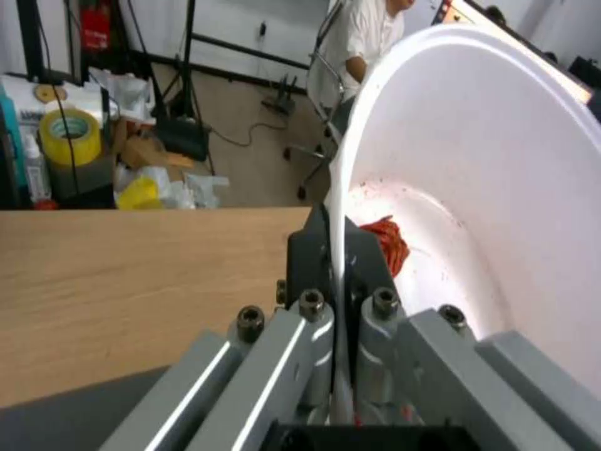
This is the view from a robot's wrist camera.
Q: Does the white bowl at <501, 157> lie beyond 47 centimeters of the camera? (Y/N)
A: N
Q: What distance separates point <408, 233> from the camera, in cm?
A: 21.6 centimeters
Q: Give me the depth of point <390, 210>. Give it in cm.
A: 21.6 centimeters
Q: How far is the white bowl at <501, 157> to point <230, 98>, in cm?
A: 272.6 centimeters
